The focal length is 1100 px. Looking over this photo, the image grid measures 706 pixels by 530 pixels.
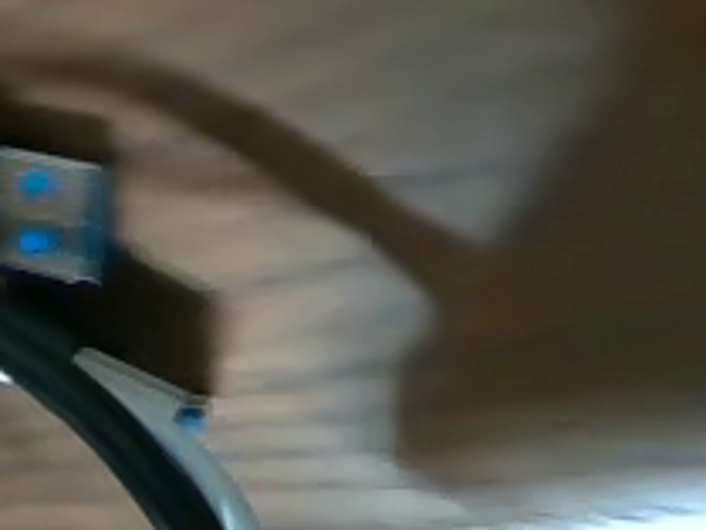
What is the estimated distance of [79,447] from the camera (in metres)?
0.128

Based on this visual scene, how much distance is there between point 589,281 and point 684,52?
2.0 cm

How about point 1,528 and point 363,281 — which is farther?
point 1,528

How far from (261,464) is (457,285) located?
3.2cm

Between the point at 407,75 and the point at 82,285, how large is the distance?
4.5 cm

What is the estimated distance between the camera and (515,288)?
100 mm

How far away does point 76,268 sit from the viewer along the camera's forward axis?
4.42 inches

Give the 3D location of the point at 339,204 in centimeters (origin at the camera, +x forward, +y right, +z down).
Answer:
(10.4, -0.2, -0.5)

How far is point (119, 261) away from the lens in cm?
11.6

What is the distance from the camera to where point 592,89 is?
92 mm

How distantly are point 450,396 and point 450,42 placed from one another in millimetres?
33

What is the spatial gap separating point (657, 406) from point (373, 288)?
0.091 feet

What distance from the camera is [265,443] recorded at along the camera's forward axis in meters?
0.117

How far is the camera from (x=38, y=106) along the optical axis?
11.4 cm

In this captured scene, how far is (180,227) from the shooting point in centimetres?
11.2

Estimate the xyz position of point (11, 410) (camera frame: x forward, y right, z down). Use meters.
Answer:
(0.130, -0.042, 0.018)

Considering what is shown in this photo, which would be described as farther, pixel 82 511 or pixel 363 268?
pixel 82 511

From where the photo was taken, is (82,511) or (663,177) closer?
(663,177)

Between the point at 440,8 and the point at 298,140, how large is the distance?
1.8 cm

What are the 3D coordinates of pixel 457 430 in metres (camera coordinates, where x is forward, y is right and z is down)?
(0.107, 0.010, 0.016)

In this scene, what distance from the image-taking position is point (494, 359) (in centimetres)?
10.3
